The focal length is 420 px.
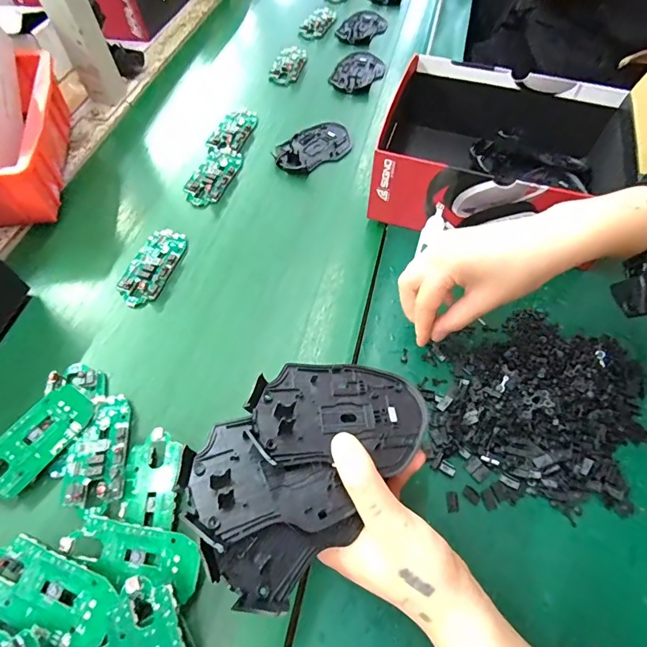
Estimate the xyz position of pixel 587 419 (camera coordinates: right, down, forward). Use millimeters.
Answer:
(217, 79, 342)

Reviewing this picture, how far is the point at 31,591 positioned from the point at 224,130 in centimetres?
53.1

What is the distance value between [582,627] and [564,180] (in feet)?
1.391

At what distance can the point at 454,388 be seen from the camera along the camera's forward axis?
360 mm

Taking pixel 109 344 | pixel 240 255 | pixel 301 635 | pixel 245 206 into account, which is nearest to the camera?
pixel 301 635

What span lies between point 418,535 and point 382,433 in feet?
0.202

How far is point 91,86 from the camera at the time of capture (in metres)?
0.576

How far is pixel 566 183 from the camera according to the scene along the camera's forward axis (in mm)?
472

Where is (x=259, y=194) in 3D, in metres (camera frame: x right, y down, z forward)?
(-0.078, -0.157, 0.504)

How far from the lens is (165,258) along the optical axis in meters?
0.448

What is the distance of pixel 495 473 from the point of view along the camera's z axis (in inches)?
12.73

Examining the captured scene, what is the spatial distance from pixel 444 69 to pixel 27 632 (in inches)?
24.85

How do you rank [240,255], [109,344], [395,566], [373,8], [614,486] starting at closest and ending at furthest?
[395,566] < [614,486] < [109,344] < [240,255] < [373,8]

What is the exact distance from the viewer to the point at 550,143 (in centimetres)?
52.1

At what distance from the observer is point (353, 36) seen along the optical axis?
701 mm

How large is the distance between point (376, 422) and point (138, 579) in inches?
7.24

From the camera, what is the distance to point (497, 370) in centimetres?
36.3

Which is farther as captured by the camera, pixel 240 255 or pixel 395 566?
pixel 240 255

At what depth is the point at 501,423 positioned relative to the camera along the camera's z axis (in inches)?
13.31

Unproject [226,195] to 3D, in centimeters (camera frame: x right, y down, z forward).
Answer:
(-11.9, -15.7, 50.9)

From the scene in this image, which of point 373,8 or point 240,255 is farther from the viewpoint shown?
point 373,8

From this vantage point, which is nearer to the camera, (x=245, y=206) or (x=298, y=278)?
(x=298, y=278)

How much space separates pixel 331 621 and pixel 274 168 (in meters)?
0.471
